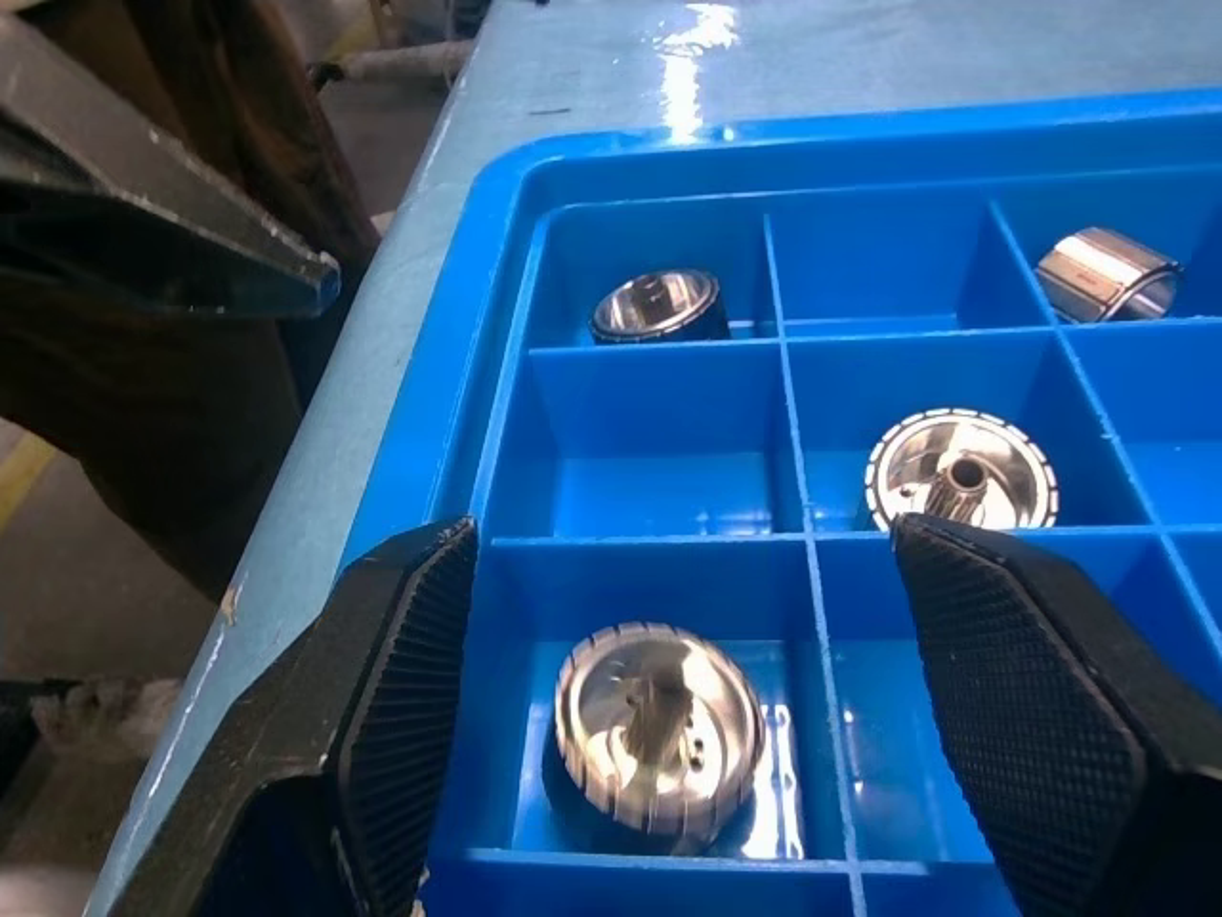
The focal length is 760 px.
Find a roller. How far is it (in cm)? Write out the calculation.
Location: (652, 717)
Edges: (558, 678), (753, 779)
Size in the image = √((753 − 558)² + (779 − 678)²) = 220 px
Physical size ≈ 3.6 cm
Distance from the camera = focal length × physical size ÷ size in the image = 760 × 3.6 ÷ 220 = 12.4 cm
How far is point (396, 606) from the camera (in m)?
0.076
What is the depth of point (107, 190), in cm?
7.7
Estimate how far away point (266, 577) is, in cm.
18.0
